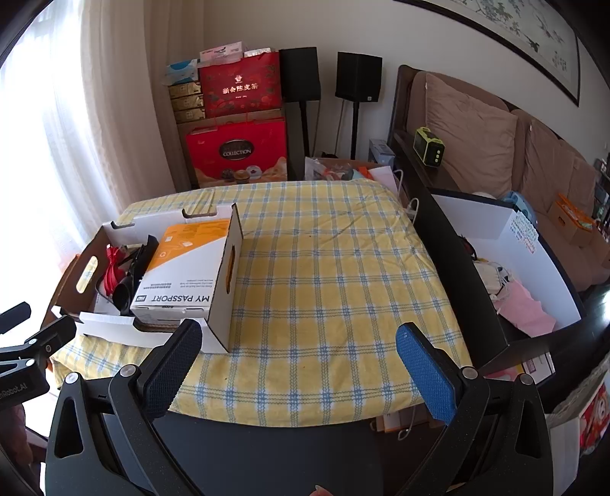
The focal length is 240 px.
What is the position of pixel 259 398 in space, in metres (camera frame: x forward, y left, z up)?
(0.184, 0.037, -0.134)

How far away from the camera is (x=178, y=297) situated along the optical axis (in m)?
0.209

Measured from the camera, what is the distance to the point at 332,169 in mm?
826

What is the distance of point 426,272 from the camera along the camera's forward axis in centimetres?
29.1

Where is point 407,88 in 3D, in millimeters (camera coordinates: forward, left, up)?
(841, -524, 799)

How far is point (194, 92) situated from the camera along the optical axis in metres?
0.629

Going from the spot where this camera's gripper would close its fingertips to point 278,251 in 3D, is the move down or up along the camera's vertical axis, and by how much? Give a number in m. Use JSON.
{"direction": "up", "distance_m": 0.040}

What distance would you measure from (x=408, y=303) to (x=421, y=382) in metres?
0.203

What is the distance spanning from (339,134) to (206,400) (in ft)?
3.906

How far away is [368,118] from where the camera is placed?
1.020 metres

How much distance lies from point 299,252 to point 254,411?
214 millimetres

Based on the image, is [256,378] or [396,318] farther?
[396,318]

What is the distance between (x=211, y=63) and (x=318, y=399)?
35.91 inches

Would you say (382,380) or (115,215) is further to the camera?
(115,215)

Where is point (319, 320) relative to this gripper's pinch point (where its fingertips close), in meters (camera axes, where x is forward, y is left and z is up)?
(0.119, -0.020, -0.037)

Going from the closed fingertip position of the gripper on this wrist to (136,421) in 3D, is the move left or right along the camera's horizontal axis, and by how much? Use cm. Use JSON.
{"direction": "left", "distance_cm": 4.5}

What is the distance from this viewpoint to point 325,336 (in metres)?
0.233

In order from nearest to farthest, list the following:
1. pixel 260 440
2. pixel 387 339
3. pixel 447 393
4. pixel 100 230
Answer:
1. pixel 447 393
2. pixel 260 440
3. pixel 387 339
4. pixel 100 230

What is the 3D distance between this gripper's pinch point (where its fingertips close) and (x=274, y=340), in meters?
0.119

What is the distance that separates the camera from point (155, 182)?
0.590 metres

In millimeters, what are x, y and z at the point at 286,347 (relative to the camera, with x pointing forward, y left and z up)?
(226, 14, -96)

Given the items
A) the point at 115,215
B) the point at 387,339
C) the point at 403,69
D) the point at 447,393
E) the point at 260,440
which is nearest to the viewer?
the point at 447,393

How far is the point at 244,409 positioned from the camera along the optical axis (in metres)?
0.177

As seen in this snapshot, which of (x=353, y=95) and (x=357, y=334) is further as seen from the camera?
(x=353, y=95)

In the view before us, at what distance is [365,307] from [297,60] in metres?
0.835

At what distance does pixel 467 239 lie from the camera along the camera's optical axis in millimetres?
459

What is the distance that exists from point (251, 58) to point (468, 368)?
0.867 meters
